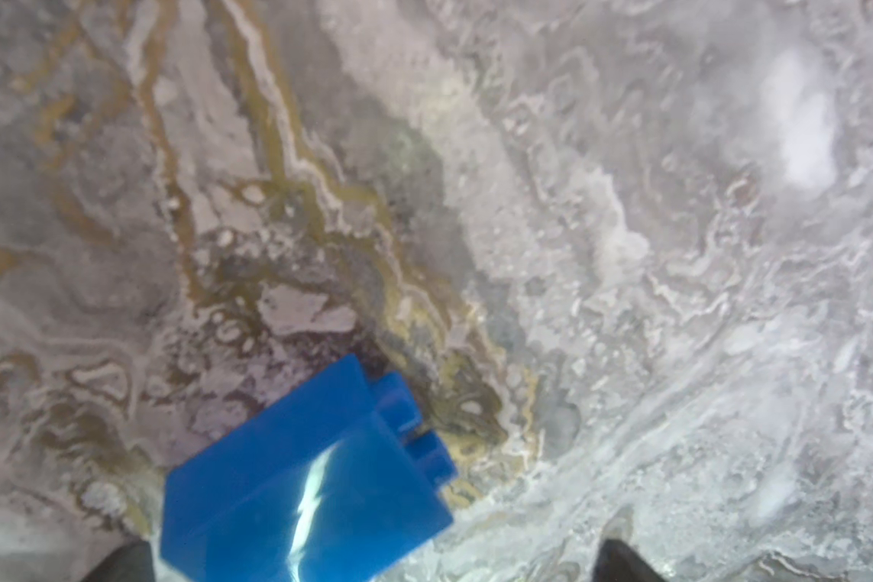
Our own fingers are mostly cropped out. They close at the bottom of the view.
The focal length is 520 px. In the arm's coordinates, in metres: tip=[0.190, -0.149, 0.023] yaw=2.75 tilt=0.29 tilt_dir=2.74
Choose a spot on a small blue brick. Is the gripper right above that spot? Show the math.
Small blue brick: pixel (303, 500)
Spot straight below the gripper: (372, 567)
Offset right in the picture ≈ -0.012 m
Offset up in the picture ≈ 0.024 m
Picture right, in the arm's axes = (cos(yaw), sin(yaw)) = (cos(2.75), sin(2.75)) = (-0.924, 0.382)
Picture up, in the arm's axes = (-sin(yaw), cos(yaw)) = (-0.382, -0.924)
Move = offset right × picture right + offset up × picture up = -0.012 × (-0.924, 0.382) + 0.024 × (-0.382, -0.924) = (0.002, -0.027) m
Goal = tip + move = (0.190, -0.149) + (0.002, -0.027) = (0.192, -0.176) m
Distance to move = √(0.002² + (-0.027)²) = 0.027 m
Lined up (within 0.02 m)? 0.027 ≥ 0.02, so no
